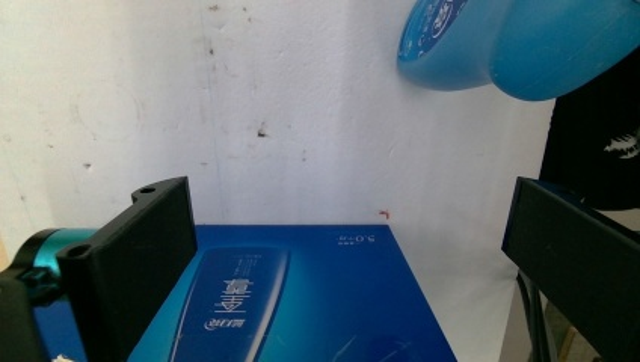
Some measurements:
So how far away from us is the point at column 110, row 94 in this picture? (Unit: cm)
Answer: around 26.8 cm
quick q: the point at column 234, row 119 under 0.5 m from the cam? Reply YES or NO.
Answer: YES
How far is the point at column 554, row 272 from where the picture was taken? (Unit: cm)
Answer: around 8.0 cm
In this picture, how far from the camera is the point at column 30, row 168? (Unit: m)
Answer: around 0.285 m
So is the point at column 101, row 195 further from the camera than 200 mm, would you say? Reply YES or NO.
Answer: YES
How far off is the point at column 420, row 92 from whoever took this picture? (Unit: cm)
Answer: around 27.9 cm
